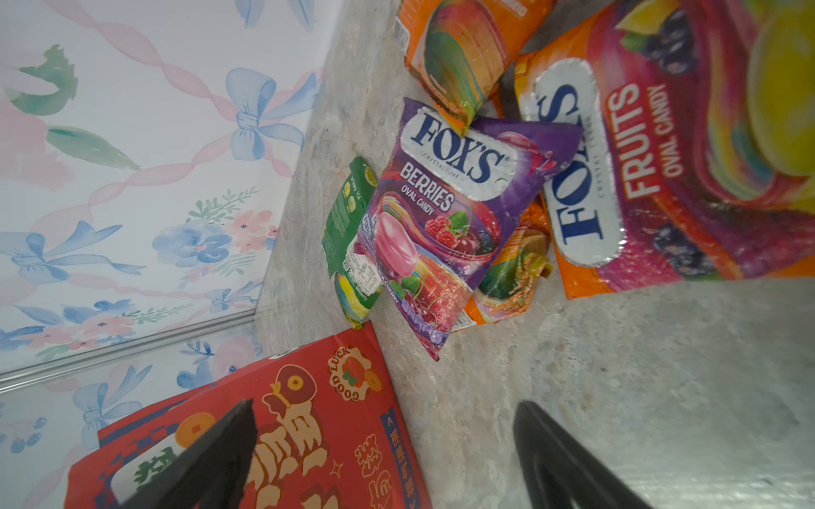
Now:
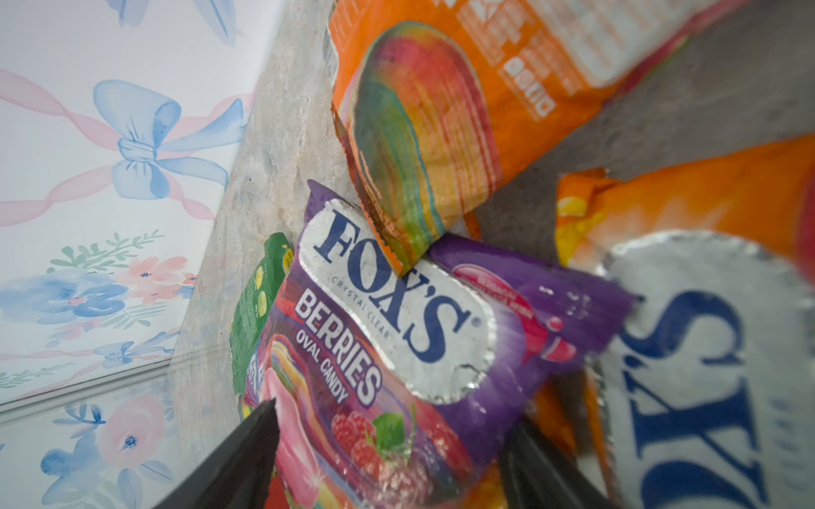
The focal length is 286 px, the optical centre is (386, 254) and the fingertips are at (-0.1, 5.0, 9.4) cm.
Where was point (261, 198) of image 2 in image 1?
[337, 140]
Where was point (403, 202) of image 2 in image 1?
[459, 89]
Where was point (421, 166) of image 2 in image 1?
[467, 65]
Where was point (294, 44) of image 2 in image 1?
[359, 21]
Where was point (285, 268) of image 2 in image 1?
[367, 177]
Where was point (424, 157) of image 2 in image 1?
[468, 59]
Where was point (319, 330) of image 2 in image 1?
[416, 183]
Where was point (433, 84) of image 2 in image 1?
[467, 21]
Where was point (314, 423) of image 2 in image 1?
[414, 229]
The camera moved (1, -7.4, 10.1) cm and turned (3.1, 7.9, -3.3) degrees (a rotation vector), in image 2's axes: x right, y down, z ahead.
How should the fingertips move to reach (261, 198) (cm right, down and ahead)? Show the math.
In image 1: (337, 140)
Lens distortion: small, but non-square pixels can throw off triangulation
Estimated depth ≈ 26.5 cm
Right of the camera ≈ -11.5 cm
Down from the camera ≈ -4.9 cm
Offset = (right, down, depth) - fingertips = (-11.5, -4.9, 26.5) - (-0.1, 5.0, 9.4) = (-11.4, -9.9, 17.1) cm
Between the fingers? no
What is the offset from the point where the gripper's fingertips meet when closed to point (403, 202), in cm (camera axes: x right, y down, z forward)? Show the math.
In image 1: (459, 89)
Lens distortion: small, but non-square pixels can throw off triangulation
Estimated depth ≈ 8.9 cm
Right of the camera = (x - centre x) × depth / focal length = (403 - 386) × 8.9 / 286 = 0.5 cm
Down from the camera = (y - centre y) × depth / focal length = (202 - 254) × 8.9 / 286 = -1.6 cm
Offset = (right, down, depth) - fingertips = (0.5, -1.6, 8.9) - (-0.1, 5.0, 9.4) = (0.6, -6.6, -0.5) cm
Between the fingers? no
